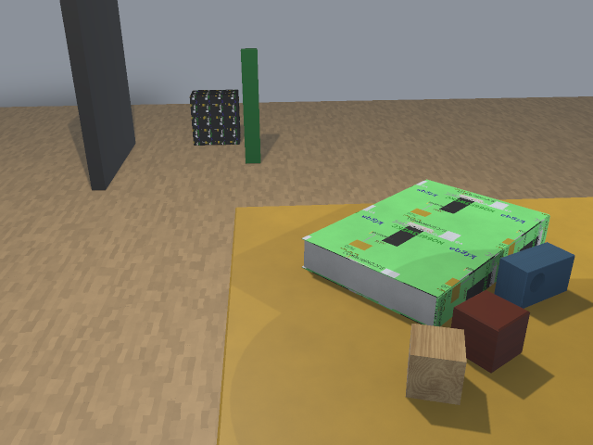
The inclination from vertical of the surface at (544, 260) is 90 deg.
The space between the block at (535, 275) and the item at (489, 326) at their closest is 0.057 meters.
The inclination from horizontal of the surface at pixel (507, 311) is 0 deg.
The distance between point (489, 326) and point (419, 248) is 0.143 meters.
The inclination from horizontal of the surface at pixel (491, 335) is 90 deg.
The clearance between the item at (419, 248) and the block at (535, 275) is 0.010 meters.
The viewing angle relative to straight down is 65 deg.
